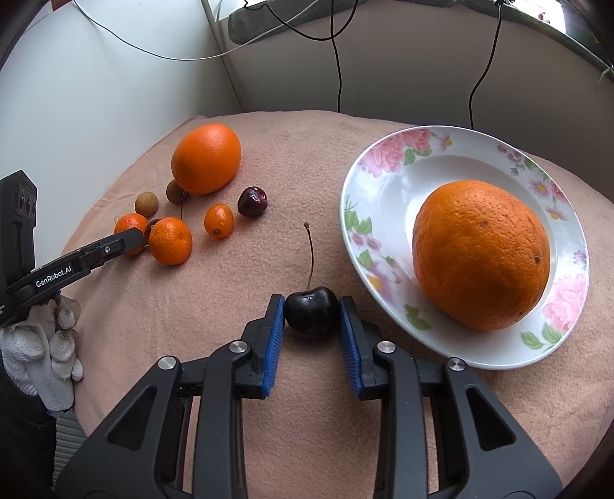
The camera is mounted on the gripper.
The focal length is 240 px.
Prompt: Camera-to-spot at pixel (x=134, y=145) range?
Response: The camera is separated from the spot at pixel (x=134, y=145) by 30.4 cm.

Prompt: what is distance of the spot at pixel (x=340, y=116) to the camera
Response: From the lens, the spot at pixel (x=340, y=116) is about 25.3 cm away.

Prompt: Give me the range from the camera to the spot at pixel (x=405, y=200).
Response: The distance from the camera to the spot at pixel (x=405, y=200) is 14.8 cm.

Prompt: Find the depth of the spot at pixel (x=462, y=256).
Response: From where the picture was taken, the spot at pixel (x=462, y=256) is about 6.9 cm away.

